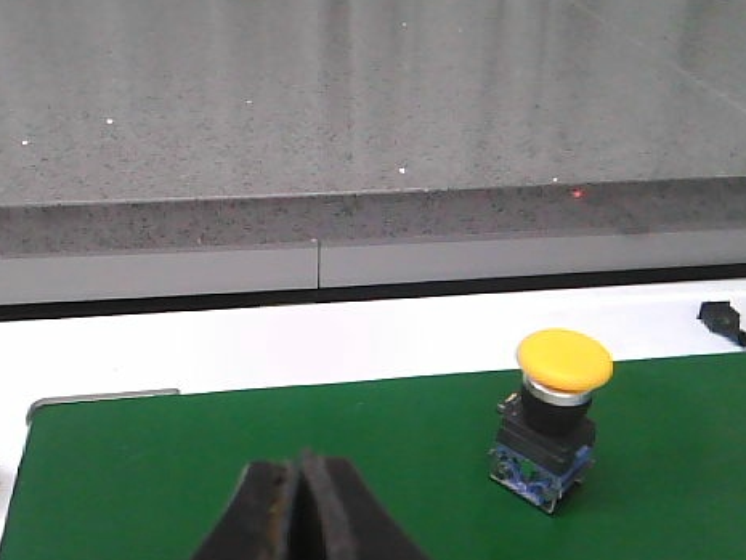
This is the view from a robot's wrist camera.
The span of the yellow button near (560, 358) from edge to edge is 0.04 metres.
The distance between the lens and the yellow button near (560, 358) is 0.33 metres.
